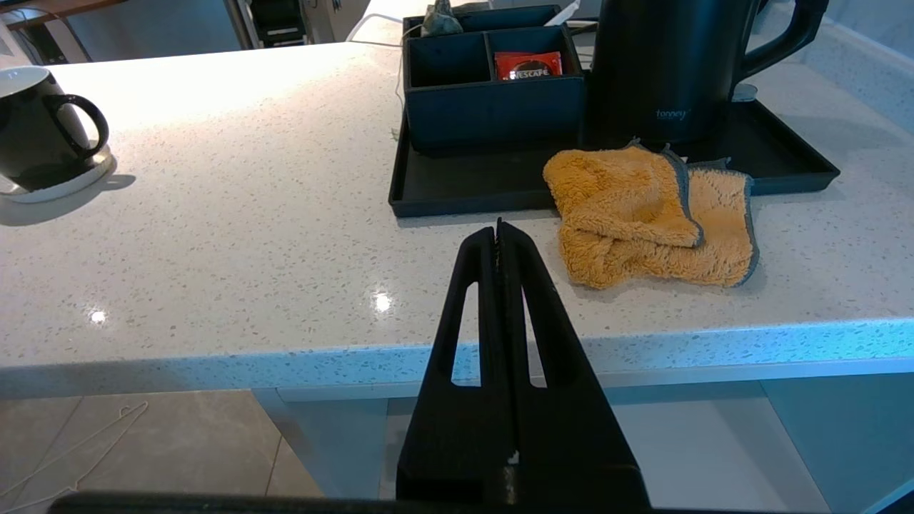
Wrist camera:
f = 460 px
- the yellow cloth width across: 135 mm
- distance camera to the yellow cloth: 315 mm
